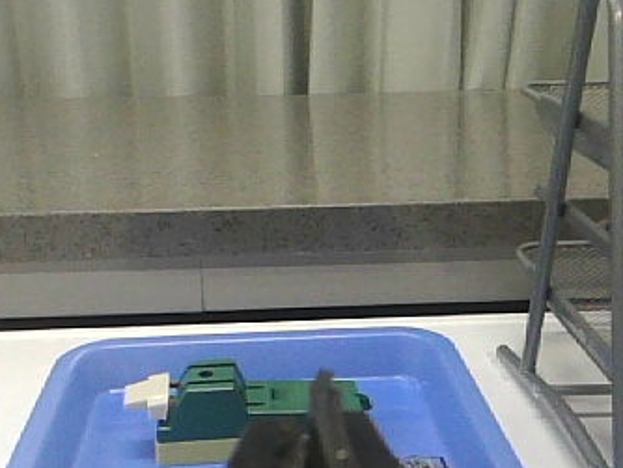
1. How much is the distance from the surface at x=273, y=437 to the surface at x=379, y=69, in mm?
Roughly 1143 millimeters.
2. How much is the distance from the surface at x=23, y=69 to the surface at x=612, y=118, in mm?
Roughly 977 millimeters.
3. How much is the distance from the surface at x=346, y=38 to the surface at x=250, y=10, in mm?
Roughly 129 millimeters.
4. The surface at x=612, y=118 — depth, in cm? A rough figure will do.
Approximately 44 centimeters.
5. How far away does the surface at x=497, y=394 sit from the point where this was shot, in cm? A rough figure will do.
Depth: 61 centimeters.
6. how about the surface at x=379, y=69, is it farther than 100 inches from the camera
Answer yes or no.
no
